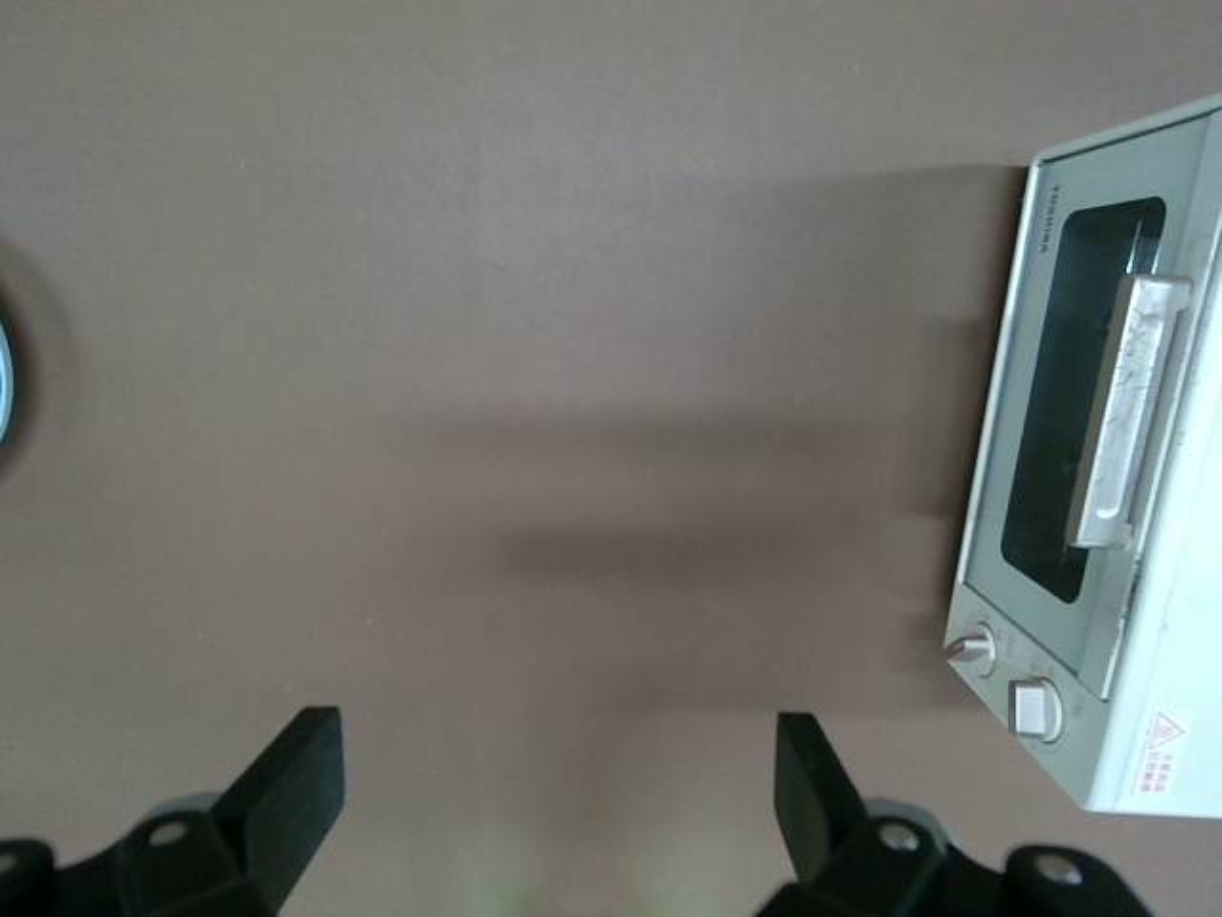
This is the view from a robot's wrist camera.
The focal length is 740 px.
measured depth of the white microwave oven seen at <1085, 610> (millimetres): 400
